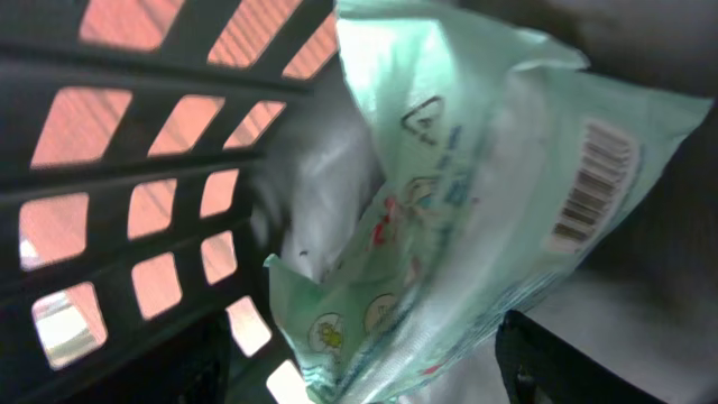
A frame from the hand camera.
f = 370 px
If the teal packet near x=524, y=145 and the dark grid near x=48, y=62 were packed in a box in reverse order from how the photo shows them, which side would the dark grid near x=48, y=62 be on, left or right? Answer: right
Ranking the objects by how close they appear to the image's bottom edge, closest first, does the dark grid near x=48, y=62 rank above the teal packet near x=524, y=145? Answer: no
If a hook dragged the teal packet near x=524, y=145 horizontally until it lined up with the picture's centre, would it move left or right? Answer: left
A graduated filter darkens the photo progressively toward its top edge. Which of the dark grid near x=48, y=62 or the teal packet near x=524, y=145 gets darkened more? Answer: the dark grid
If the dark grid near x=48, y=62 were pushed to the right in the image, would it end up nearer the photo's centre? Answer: yes
